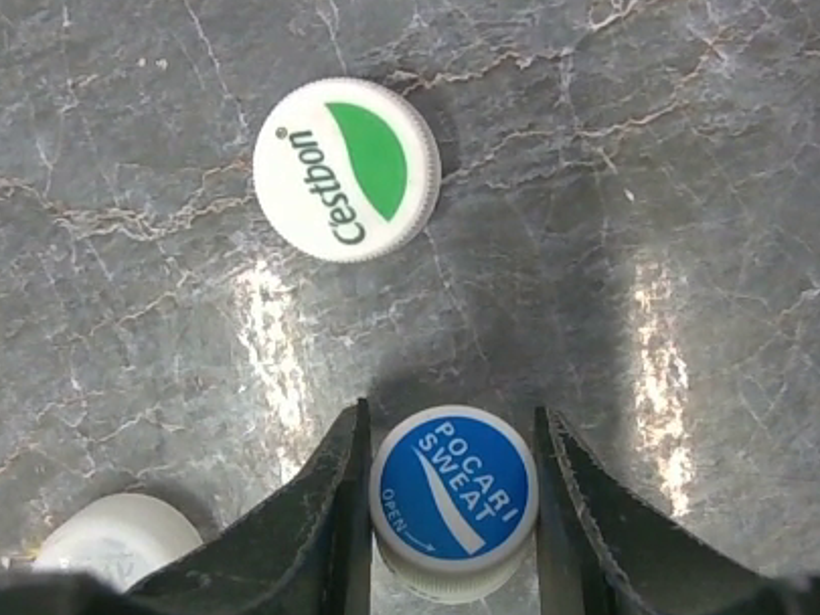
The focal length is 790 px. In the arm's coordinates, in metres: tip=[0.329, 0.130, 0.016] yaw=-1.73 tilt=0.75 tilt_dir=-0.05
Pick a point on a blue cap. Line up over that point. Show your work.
Blue cap: at (452, 484)
Going straight down, the gripper lands at: (461, 429)
Offset right in the picture: about 0.001 m
Offset up in the picture: about -0.002 m
Picture right, in the arm's axes = (cos(yaw), sin(yaw)) = (cos(-1.73), sin(-1.73)) = (-0.159, -0.987)
Picture up, in the arm's axes = (-sin(yaw), cos(yaw)) = (0.987, -0.159)
Move = offset right * picture right + offset up * picture up = 0.001 * (-0.159, -0.987) + (-0.002) * (0.987, -0.159) = (-0.002, -0.001) m
New position = tip + move = (0.329, 0.130) + (-0.002, -0.001) = (0.327, 0.129) m
Distance to move = sqrt((-0.002)^2 + (-0.001)^2) = 0.002 m
Lined up already (within 0.02 m)? 0.002 < 0.02, so yes
